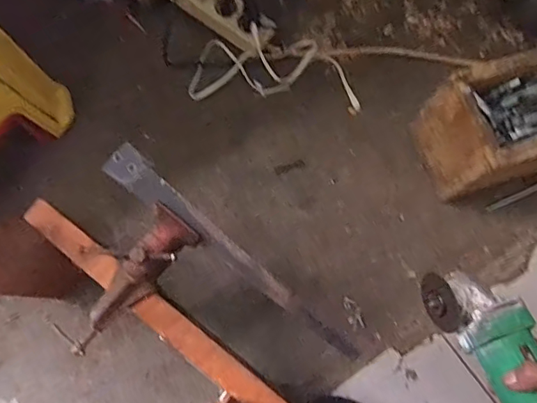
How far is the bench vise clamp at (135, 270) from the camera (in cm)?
50.0
